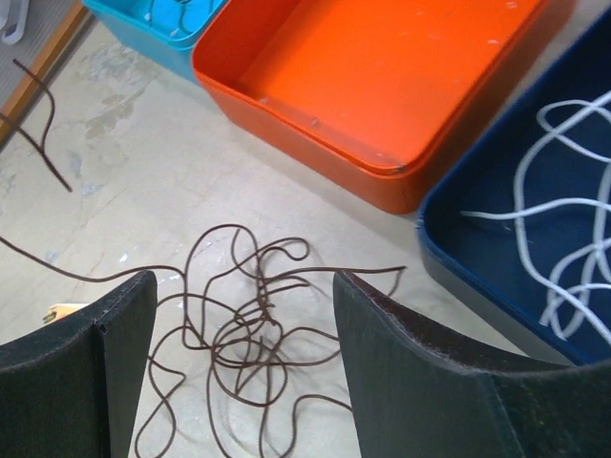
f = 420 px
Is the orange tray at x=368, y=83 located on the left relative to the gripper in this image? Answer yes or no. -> no
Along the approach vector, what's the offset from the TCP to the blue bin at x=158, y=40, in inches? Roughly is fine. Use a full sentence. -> The approach-axis offset between the TCP and the blue bin at x=158, y=40 is 10 inches.
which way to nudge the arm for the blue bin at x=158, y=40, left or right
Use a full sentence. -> To line up with the blue bin at x=158, y=40, the gripper must shift left.
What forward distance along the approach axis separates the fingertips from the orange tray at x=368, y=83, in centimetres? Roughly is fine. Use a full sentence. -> Measured along the approach axis, the fingertips are short of the orange tray at x=368, y=83 by 19 centimetres.
